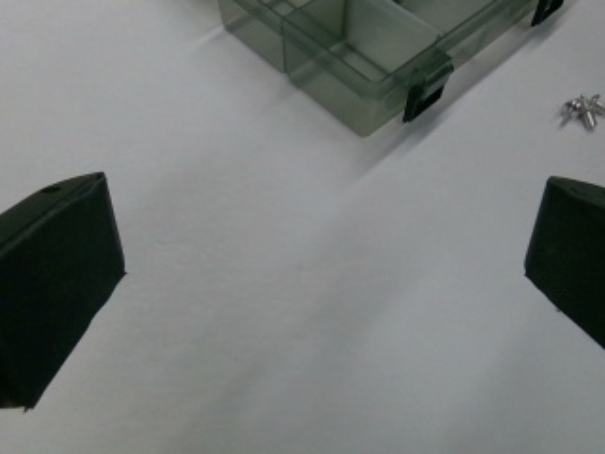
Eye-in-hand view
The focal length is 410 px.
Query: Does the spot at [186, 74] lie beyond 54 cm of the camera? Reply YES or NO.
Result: NO.
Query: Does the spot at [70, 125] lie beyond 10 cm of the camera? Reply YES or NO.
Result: YES.
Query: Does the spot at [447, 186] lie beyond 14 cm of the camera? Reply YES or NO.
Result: YES.
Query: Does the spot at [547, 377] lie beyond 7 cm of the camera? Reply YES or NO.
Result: YES.
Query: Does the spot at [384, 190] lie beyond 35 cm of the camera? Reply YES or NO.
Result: NO.
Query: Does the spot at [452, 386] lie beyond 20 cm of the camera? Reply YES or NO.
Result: NO.
